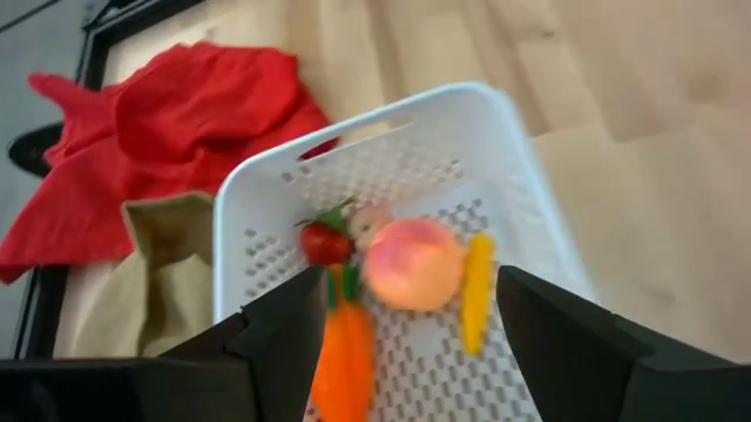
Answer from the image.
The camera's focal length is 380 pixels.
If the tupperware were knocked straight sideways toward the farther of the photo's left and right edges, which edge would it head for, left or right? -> right
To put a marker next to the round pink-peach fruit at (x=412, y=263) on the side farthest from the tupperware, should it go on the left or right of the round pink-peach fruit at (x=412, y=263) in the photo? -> right
